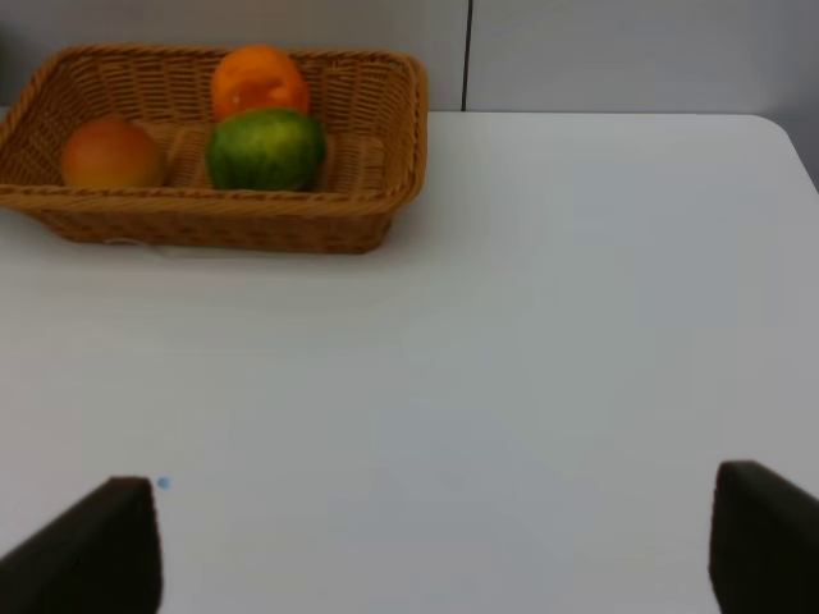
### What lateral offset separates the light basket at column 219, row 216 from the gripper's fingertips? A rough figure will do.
Maybe 12 cm to the left.

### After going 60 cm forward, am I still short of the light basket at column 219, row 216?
nope

